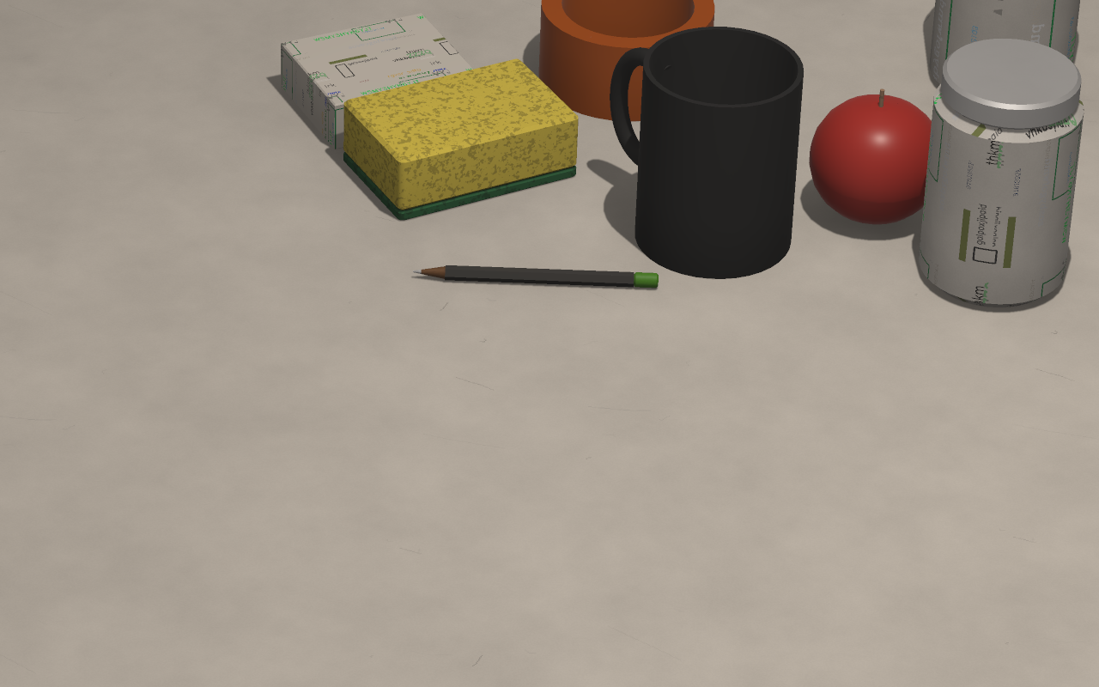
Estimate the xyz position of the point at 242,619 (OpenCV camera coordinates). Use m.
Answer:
(-0.146, 0.131, 2.037)

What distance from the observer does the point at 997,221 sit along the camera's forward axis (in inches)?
88.41

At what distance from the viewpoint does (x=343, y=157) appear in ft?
7.81

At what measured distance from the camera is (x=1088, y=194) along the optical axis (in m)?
2.38

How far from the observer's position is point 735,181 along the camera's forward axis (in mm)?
2263

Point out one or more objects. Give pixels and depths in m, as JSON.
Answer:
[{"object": "box", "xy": [362, 66], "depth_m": 2.414}, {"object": "mug", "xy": [713, 148], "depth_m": 2.252}]

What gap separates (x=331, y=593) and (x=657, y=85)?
1.186 feet

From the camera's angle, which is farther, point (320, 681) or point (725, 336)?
point (725, 336)

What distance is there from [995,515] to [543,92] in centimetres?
40.5

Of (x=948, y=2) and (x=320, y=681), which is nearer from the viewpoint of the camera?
(x=320, y=681)

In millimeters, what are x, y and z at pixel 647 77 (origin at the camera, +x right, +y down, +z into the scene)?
(52, -140, 2261)

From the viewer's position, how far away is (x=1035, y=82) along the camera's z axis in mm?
2231

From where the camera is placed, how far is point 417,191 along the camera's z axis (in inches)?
91.68

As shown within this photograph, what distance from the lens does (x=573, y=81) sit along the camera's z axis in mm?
2427

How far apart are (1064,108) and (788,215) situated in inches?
6.65

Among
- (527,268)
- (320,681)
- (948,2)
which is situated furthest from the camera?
(948,2)

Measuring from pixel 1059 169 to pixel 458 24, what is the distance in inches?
17.12

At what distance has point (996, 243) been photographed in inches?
88.70
